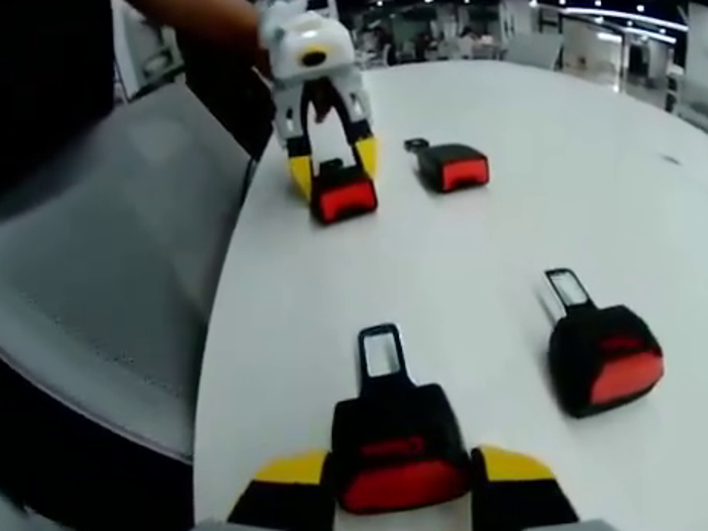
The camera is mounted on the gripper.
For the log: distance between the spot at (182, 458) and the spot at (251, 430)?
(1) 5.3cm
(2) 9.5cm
1
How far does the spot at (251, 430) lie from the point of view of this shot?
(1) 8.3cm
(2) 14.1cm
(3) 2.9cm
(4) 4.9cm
2
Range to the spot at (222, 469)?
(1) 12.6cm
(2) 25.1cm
1
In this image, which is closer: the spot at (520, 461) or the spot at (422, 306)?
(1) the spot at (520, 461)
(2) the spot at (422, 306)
1
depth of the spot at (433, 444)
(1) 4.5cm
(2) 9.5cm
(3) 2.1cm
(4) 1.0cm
2
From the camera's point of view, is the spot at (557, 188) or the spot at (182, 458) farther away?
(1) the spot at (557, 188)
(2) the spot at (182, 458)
1
